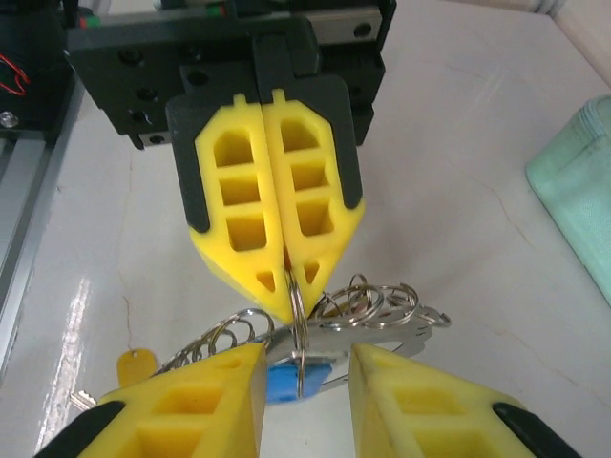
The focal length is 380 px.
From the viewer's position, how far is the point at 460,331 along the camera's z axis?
11.61 inches

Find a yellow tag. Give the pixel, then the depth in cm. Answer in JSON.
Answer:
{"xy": [136, 366], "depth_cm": 23.7}

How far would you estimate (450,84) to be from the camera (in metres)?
0.485

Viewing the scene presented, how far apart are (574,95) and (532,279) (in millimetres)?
351

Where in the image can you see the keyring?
(302, 335)

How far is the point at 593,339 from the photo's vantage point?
31.4 centimetres

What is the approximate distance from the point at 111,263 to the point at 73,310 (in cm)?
4.0

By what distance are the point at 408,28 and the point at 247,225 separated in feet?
1.824

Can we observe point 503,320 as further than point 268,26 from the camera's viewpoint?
Yes

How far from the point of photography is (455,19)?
592 millimetres

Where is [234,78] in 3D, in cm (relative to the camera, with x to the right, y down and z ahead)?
(-2.0, -4.4, 11.0)

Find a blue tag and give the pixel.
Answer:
[284, 383]

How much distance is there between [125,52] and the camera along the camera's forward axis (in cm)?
10.8

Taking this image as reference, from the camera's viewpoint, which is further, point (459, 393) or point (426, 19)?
point (426, 19)

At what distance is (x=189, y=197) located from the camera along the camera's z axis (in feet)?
0.334

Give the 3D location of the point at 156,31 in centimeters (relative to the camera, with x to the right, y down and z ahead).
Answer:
(-4.2, -5.6, 10.6)

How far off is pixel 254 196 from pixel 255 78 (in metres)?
0.035

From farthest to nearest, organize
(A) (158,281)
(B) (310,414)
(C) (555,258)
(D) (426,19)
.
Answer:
(D) (426,19)
(C) (555,258)
(A) (158,281)
(B) (310,414)

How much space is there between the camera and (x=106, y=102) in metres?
0.120

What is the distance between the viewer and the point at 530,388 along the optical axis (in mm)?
280
